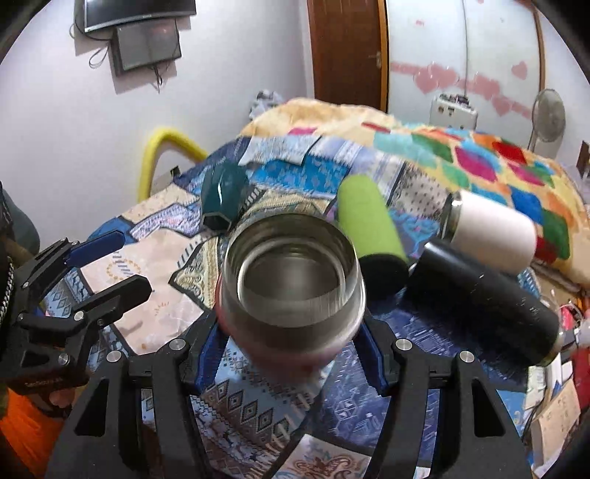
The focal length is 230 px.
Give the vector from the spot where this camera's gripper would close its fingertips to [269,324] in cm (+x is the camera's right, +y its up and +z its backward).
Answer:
(-0.8, 0.8, 5.1)

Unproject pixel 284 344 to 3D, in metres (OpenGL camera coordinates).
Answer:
(-0.001, -0.037, -0.078)

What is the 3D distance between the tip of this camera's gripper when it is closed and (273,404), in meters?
0.092

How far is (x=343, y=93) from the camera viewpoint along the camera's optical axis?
2.226 m

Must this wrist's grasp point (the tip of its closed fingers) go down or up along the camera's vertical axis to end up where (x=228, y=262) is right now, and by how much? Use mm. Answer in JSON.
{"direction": "up", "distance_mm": 29}

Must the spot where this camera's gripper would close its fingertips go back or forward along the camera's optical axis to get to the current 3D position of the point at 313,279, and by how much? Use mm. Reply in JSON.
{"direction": "back", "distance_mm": 34}

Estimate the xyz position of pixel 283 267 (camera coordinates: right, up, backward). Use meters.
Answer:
(-0.002, -0.010, -0.098)

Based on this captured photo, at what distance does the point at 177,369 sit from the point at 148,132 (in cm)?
135.0

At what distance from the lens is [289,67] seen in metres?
1.888

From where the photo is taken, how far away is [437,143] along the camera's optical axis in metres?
0.557

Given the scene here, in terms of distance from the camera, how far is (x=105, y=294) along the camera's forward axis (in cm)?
9.2

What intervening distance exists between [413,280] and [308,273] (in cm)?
14.0

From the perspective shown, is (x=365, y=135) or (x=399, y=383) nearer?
(x=399, y=383)

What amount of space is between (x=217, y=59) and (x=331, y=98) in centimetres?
164.7

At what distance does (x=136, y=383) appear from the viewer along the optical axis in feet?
0.194

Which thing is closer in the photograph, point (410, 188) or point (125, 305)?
point (125, 305)

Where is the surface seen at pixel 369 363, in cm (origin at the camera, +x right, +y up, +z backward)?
(3.1, -4.6, -7.5)

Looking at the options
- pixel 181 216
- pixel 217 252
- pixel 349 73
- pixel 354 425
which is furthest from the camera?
pixel 349 73

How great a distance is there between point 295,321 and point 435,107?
1819 millimetres

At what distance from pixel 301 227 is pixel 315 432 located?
150 mm

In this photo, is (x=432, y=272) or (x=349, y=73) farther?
(x=349, y=73)

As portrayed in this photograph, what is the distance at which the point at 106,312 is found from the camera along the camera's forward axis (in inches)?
3.44

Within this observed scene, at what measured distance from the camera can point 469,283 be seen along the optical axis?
0.149 metres

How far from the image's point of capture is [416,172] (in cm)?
45.8

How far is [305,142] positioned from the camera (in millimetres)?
566

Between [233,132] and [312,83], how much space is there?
4.937ft

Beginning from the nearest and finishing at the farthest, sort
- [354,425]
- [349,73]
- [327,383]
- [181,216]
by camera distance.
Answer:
1. [354,425]
2. [327,383]
3. [181,216]
4. [349,73]
